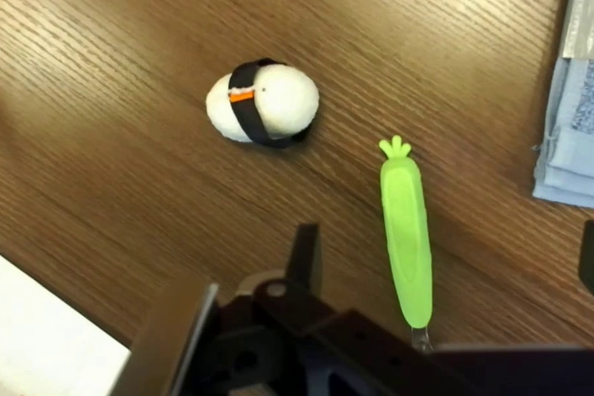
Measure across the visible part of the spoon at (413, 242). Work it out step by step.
Real size ≈ 2.2 cm
Endpoints: (386, 246), (429, 241)
Size in the image = sqrt((429 - 386)^2 + (246 - 241)^2) = 43 px
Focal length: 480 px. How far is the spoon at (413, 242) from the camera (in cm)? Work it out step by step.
Depth = focal length * real size / size in the image = 480 * 2.2 / 43 = 24.6 cm
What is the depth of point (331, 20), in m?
0.253
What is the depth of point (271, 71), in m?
0.236
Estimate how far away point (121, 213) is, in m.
0.285
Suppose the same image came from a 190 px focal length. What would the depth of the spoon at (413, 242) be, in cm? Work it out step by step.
Depth = focal length * real size / size in the image = 190 * 2.2 / 43 = 9.7 cm
